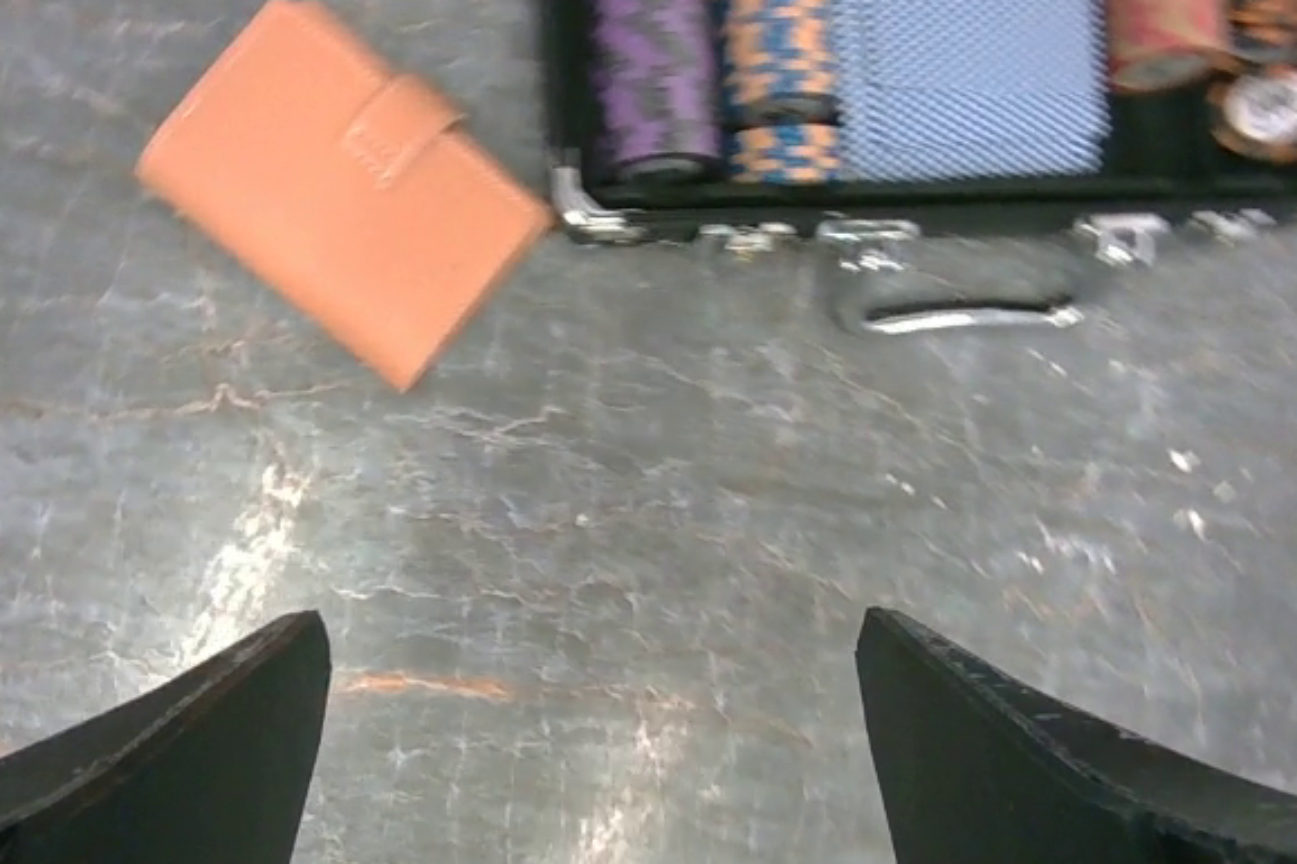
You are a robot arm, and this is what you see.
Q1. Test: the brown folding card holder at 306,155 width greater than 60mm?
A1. Yes

